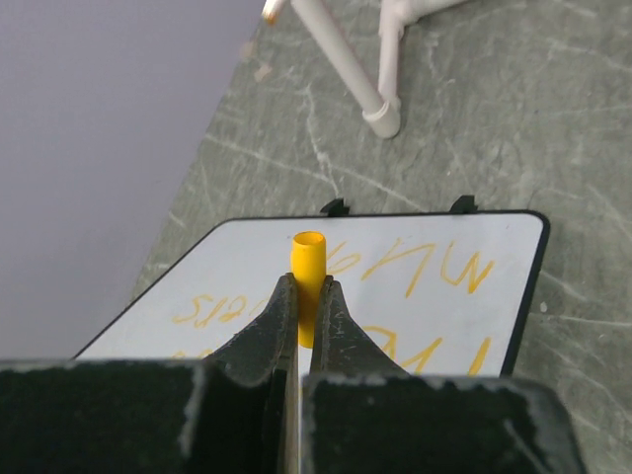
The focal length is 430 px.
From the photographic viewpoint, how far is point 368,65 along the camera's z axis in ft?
1.957

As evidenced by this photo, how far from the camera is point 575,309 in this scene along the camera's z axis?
33.9 centimetres

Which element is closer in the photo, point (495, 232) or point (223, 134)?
point (495, 232)

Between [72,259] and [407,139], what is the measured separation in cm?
48.5

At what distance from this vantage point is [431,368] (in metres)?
0.263

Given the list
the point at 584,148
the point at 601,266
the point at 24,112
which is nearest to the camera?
the point at 601,266

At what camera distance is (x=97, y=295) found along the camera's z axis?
638 mm

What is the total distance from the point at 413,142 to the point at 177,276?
32.1 cm

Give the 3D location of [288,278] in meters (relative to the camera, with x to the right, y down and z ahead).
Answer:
(-0.009, 0.014, 0.139)

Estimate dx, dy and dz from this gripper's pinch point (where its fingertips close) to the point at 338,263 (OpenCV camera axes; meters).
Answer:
(0.021, 0.006, 0.252)

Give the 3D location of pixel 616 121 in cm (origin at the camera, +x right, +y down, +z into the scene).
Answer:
(27.9, -10.7, 38.1)

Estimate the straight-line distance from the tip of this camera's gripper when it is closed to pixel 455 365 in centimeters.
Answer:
15.1

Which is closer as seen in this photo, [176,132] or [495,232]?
[495,232]

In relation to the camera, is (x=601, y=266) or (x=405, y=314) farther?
(x=601, y=266)

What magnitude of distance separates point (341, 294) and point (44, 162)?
1.912ft

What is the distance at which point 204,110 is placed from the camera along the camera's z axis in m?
0.748

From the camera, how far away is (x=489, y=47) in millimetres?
495

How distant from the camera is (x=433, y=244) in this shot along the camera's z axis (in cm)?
36.5

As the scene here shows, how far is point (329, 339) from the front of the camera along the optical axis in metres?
0.093

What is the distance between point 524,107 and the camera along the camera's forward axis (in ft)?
1.439

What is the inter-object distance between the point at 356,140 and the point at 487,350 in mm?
354

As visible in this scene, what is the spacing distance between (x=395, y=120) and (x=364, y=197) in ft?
0.312

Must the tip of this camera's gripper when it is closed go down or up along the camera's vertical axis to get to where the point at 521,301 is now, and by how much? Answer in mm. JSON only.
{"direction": "down", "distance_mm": 24}

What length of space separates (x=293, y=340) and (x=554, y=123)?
423 millimetres

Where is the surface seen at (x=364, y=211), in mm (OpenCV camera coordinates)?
(57, -29, 496)

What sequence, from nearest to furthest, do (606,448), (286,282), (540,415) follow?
(540,415) < (286,282) < (606,448)

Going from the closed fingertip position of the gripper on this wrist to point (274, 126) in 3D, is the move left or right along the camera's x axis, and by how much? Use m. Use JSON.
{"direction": "left", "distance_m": 0.064}
